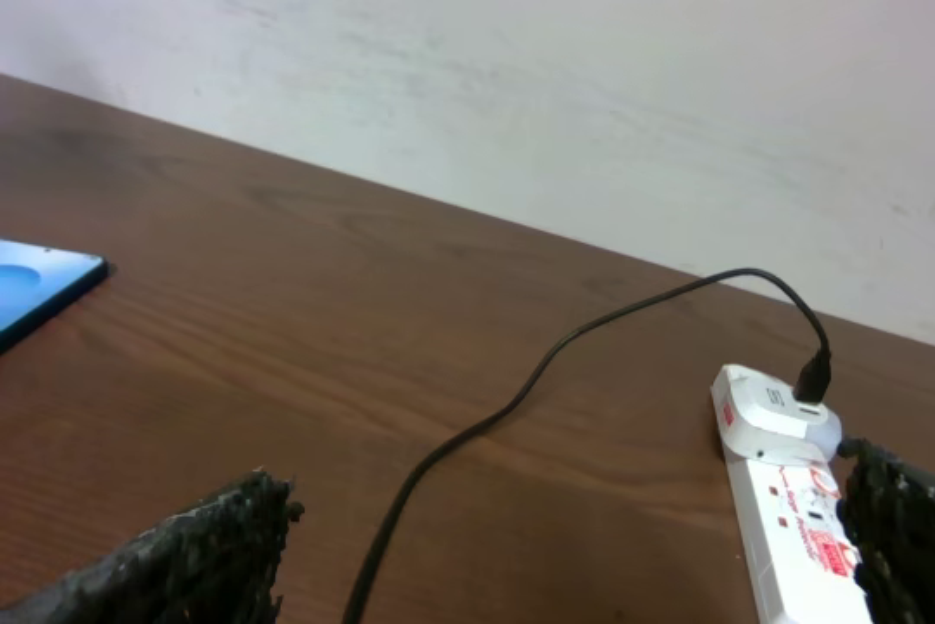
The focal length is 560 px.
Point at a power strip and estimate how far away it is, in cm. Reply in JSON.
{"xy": [802, 555], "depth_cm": 28.7}
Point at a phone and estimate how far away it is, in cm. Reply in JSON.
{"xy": [47, 276], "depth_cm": 34.9}
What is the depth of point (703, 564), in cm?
29.9
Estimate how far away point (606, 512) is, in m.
0.313
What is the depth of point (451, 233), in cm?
56.1
